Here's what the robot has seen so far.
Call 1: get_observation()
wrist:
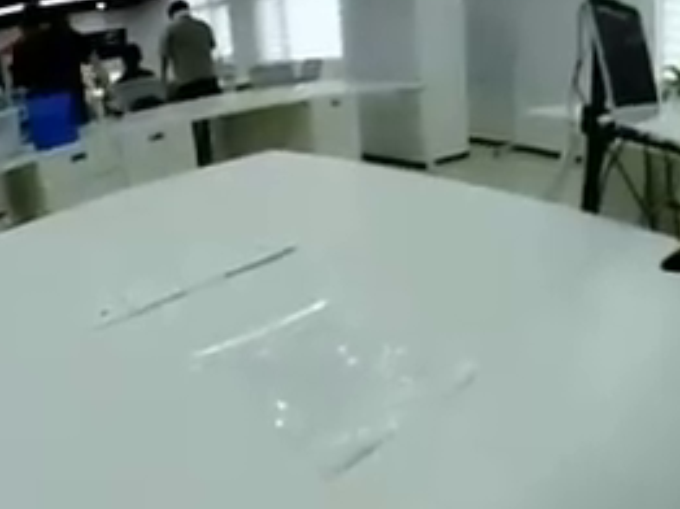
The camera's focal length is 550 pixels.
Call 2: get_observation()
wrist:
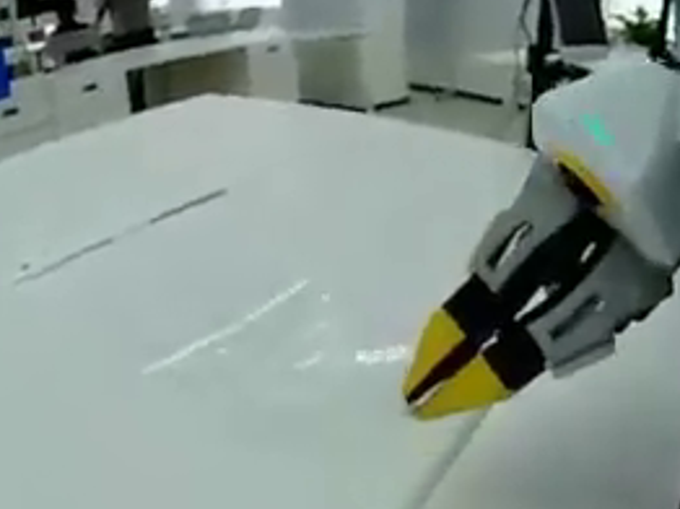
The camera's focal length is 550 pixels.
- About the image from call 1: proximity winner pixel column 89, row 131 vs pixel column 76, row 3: Pixel column 89, row 131
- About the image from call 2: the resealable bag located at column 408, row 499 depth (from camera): 0.27 m
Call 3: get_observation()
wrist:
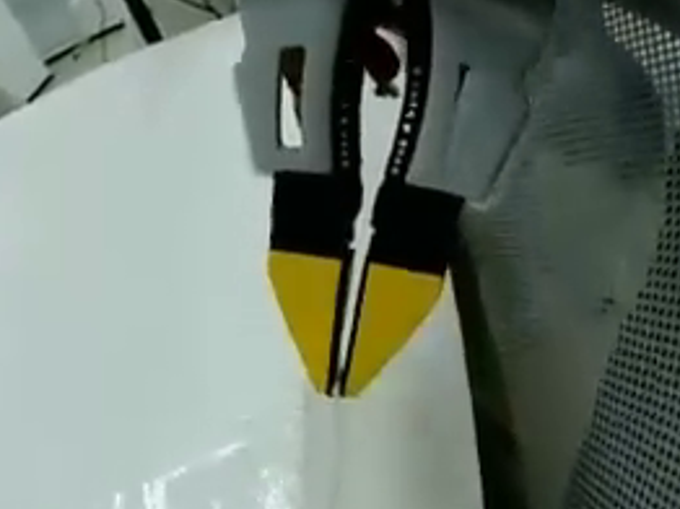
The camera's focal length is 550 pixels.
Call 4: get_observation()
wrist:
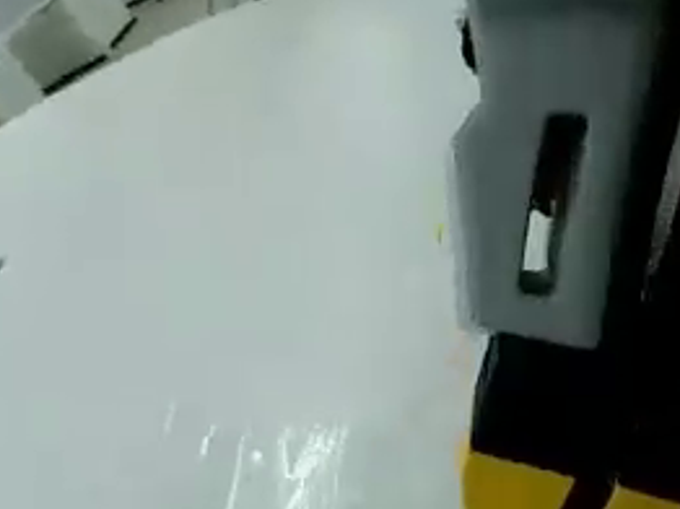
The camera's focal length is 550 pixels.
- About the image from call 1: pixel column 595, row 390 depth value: 0.42 m
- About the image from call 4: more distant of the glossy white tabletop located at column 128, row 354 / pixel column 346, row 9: Pixel column 346, row 9
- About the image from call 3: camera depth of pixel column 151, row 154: 0.48 m
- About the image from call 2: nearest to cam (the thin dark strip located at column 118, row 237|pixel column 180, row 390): Pixel column 180, row 390
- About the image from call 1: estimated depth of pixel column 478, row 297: 0.59 m
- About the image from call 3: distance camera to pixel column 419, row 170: 0.14 m
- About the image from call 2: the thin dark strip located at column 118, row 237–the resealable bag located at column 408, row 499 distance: 0.45 m
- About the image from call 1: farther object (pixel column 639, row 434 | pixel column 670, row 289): Pixel column 670, row 289
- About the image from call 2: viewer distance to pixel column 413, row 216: 0.61 m
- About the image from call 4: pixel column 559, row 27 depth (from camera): 0.07 m
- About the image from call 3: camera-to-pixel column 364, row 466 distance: 0.21 m
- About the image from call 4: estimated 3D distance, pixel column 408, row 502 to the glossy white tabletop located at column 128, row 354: 0.22 m
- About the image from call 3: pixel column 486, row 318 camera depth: 0.26 m
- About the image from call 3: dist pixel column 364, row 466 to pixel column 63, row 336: 0.23 m
